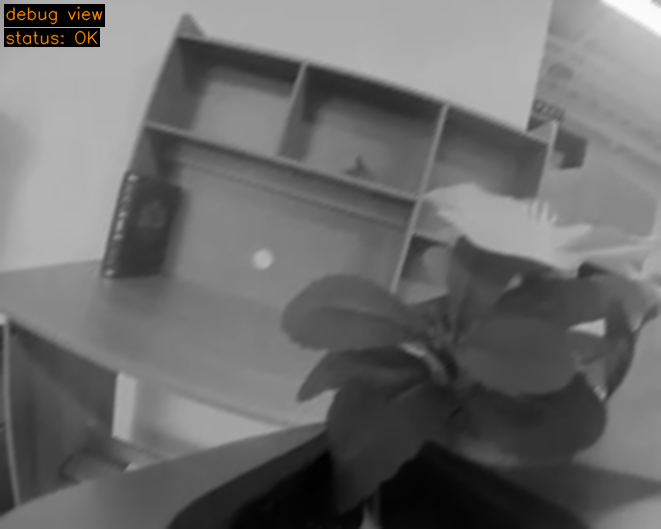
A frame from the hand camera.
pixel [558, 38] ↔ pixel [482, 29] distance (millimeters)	2102
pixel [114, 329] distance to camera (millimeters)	498
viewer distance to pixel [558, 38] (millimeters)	2057
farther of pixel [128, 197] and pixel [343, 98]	pixel [343, 98]
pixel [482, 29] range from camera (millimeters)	776
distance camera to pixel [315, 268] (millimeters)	845
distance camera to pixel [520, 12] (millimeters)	766
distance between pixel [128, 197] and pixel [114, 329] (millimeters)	311
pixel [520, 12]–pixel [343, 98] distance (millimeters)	566
